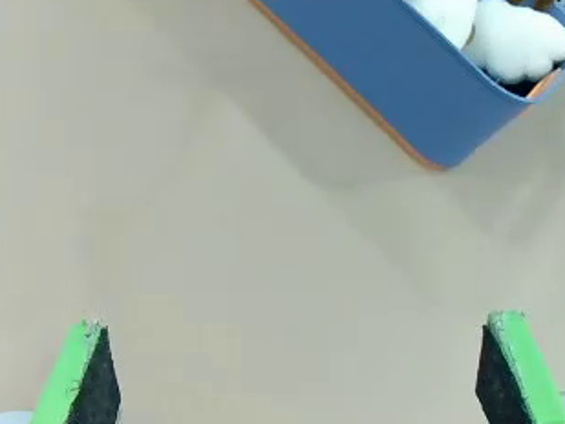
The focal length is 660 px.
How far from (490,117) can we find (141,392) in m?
0.287

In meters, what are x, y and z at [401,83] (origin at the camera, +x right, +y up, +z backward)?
(0.084, 0.091, -0.459)

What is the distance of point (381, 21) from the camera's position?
1.447 feet

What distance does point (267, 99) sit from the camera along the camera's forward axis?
0.456 metres

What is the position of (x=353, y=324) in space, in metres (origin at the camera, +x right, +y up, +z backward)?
(0.042, -0.066, -0.385)

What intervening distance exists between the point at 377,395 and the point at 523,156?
28.7cm

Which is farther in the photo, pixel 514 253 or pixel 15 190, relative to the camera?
pixel 514 253

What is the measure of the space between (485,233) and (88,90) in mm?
297

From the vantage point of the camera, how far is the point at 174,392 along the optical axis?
12.56 inches

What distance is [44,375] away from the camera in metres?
0.296

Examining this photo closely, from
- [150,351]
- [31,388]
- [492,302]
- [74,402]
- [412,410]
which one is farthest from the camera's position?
[492,302]

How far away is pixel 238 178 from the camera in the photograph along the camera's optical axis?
0.408 m

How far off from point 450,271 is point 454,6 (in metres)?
0.198

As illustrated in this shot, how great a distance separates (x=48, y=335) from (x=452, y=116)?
29.8 cm

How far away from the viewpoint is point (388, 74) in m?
0.462

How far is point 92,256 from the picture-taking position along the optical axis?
33.9 centimetres

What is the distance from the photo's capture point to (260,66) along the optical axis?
1.550ft

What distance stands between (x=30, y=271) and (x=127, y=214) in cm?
6.6

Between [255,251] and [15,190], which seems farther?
[255,251]

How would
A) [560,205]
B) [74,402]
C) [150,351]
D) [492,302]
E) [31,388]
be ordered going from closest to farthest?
[74,402] → [31,388] → [150,351] → [492,302] → [560,205]

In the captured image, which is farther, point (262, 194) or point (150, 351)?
point (262, 194)

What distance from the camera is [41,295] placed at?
12.42 inches

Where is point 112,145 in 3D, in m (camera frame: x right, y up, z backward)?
(-0.101, 0.038, -0.382)
